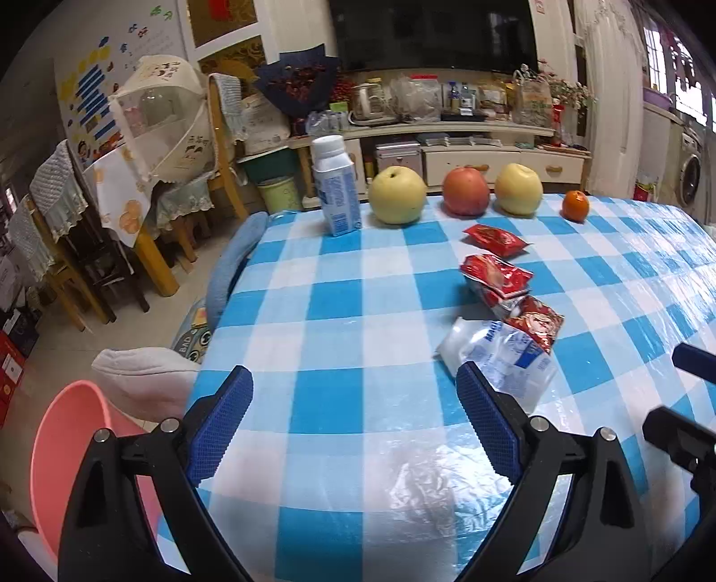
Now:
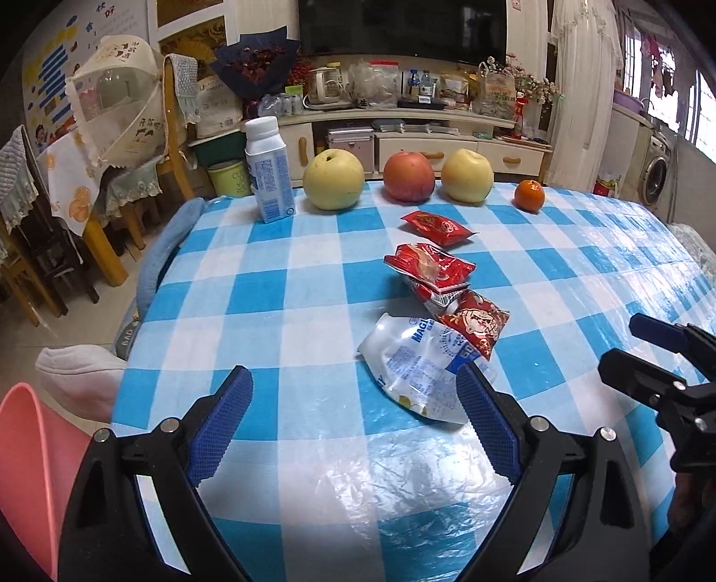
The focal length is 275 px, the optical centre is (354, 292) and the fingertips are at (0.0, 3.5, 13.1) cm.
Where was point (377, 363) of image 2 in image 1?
[454, 361]
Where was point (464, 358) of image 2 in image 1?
[530, 354]
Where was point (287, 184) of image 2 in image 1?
[354, 199]
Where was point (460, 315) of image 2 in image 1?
[524, 318]
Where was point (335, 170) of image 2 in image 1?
[400, 186]
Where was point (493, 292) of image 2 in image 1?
[549, 297]
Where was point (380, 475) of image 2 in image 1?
[457, 462]
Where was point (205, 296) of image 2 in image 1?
[282, 303]
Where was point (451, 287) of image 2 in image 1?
[515, 293]
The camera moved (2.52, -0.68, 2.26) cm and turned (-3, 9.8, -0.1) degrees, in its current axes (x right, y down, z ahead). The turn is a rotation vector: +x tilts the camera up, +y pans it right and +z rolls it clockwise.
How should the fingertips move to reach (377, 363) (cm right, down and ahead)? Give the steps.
In image 1: (454, 361)
Lens distortion: too large to triangulate
Estimated depth ≈ 17.8 cm
Right of the camera = (x - centre x) · depth / focal length = (377 - 354) · 17.8 / 275 = 1.5 cm
Down from the camera = (y - centre y) · depth / focal length = (363 - 292) · 17.8 / 275 = 4.6 cm
Offset = (right, down, depth) - fingertips = (1.5, 4.6, 17.8) - (0.0, 3.5, 13.1) = (1.5, 1.1, 4.7) cm
Between the fingers? no
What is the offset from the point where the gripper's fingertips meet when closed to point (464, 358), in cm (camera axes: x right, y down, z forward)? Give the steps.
In image 1: (530, 354)
Lens distortion: too large to triangulate
Estimated depth ≈ 15.9 cm
Right of the camera ≈ 6.9 cm
Down from the camera ≈ 4.1 cm
Offset = (right, down, depth) - fingertips = (6.9, 4.1, 15.9) - (0.0, 3.5, 13.1) = (6.9, 0.6, 2.8) cm
Between the fingers? no
